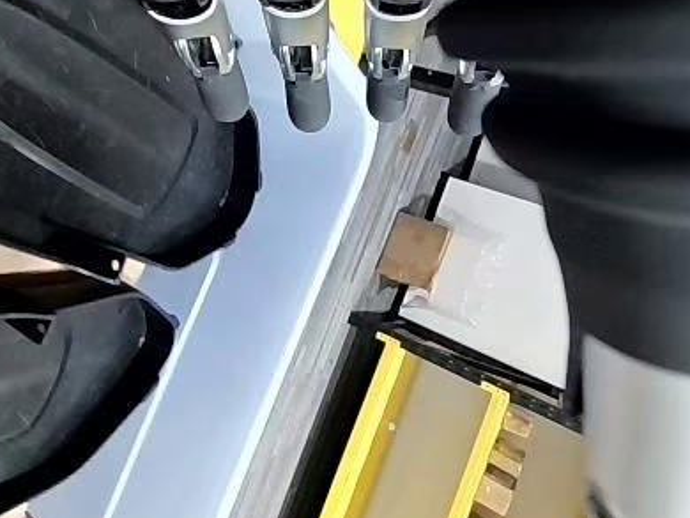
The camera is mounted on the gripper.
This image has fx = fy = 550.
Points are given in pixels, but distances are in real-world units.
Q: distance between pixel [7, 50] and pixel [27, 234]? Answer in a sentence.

The actual distance between pixel [7, 50] and pixel [27, 234] is close to 7.4 centimetres.

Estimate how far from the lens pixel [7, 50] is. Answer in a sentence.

The estimated depth of pixel [7, 50] from the camera is 19.8 centimetres.

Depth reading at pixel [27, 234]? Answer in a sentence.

The distance between the camera and pixel [27, 234] comes out to 23.2 centimetres.

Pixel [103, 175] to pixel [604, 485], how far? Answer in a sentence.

As the crow flies, pixel [103, 175] to pixel [604, 485] is 24.6 centimetres.

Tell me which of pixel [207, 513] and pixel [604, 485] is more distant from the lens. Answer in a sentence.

In this photo, of pixel [207, 513] and pixel [604, 485], the more distant one is pixel [207, 513].

